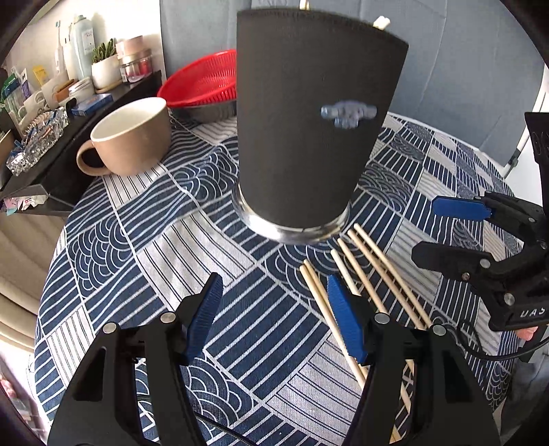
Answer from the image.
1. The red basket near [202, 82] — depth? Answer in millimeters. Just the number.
320
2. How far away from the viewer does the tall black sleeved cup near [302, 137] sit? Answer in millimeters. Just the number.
104
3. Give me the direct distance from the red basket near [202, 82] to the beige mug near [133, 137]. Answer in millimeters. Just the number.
242
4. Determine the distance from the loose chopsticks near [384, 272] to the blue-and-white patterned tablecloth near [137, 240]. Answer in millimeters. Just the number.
218
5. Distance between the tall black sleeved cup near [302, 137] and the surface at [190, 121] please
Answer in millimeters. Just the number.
246
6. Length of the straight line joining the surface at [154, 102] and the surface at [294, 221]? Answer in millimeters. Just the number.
221
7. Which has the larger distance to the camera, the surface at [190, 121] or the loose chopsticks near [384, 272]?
surface at [190, 121]
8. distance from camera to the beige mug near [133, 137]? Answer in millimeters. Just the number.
161
